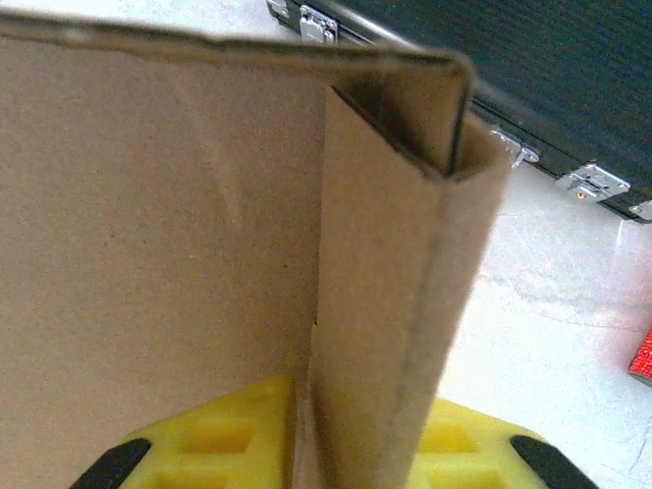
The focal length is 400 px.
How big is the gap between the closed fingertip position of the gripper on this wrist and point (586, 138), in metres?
0.206

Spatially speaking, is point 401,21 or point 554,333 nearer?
point 401,21

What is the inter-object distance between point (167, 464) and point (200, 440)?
12 mm

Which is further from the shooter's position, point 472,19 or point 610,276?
point 610,276

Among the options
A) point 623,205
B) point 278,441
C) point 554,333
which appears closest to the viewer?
point 278,441

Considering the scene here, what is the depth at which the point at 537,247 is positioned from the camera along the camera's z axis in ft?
0.883

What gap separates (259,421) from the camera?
0.230 ft

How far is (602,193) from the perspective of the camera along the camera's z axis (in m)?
0.239

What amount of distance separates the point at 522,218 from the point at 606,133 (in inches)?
2.97

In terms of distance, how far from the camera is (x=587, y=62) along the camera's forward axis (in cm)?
21.3

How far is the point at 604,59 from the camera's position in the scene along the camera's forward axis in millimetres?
213

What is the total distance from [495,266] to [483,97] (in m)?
0.110

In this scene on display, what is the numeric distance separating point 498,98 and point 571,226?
109mm

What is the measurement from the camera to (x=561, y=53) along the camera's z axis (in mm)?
215

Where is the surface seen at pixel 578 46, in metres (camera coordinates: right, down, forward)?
(0.139, -0.108, 0.214)

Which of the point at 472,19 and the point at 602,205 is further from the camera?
the point at 602,205

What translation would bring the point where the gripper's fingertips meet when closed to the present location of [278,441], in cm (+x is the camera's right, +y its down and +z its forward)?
(-0.9, -0.3, -2.7)

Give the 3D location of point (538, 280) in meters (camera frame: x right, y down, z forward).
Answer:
(0.145, 0.023, 0.267)

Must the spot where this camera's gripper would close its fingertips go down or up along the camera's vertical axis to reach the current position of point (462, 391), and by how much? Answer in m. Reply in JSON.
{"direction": "down", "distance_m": 0.061}

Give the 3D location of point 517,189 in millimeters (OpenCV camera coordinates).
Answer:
(134, -38, 274)

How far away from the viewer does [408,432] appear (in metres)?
0.056

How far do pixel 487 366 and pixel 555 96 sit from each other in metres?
0.168

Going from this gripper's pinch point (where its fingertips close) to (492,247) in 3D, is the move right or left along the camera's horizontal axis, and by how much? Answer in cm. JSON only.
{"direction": "right", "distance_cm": 11.5}

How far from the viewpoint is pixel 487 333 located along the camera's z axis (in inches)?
10.43

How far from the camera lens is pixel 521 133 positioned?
0.775ft

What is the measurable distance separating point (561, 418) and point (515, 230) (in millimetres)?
125

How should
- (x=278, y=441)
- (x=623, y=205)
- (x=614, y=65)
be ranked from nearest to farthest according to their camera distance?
(x=278, y=441), (x=614, y=65), (x=623, y=205)
